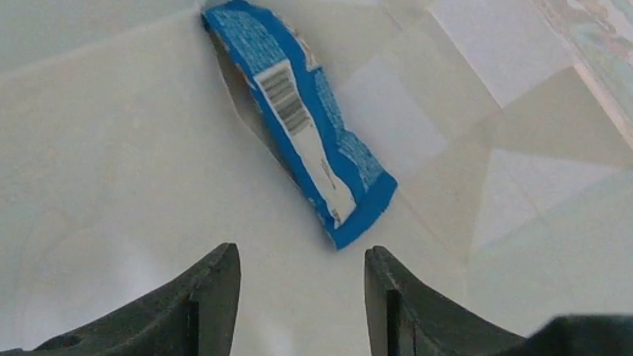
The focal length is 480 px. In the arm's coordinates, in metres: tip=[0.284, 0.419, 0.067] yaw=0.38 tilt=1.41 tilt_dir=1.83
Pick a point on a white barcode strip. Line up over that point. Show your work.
White barcode strip: pixel (300, 121)
Going straight down, the gripper lands at: (221, 292)
Error right in the picture ≈ 0.021 m
Error up in the picture ≈ 0.082 m
Picture right, in the arm's axes = (cos(yaw), sin(yaw)) = (cos(0.38), sin(0.38)) = (0.929, 0.371)
Picture up, in the arm's axes = (-sin(yaw), cos(yaw)) = (-0.371, 0.929)
Move = error right × picture right + error up × picture up = 0.021 × (0.929, 0.371) + 0.082 × (-0.371, 0.929) = (-0.011, 0.084) m
Target = tip + move = (0.284, 0.419) + (-0.011, 0.084) = (0.273, 0.503) m
Distance to move = √((-0.011)² + 0.084²) = 0.085 m
Lined up to begin with (within 0.02 m)? 0.085 ≥ 0.02, so no
